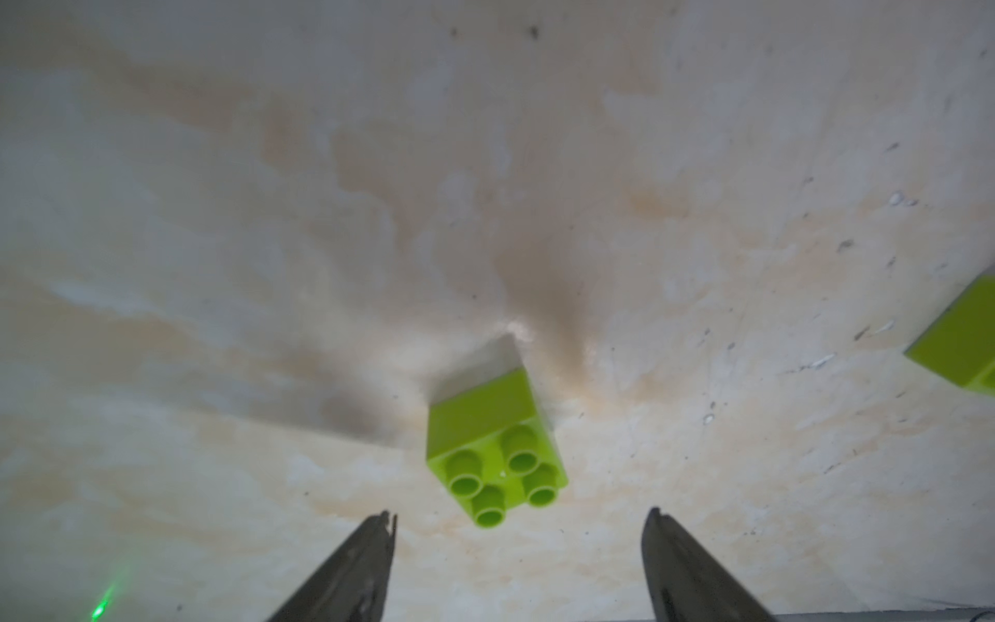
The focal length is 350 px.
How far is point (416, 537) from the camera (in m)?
0.134
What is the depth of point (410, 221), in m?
0.074
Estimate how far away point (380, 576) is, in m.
0.085
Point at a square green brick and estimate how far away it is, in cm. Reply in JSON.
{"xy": [495, 457], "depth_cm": 9.2}
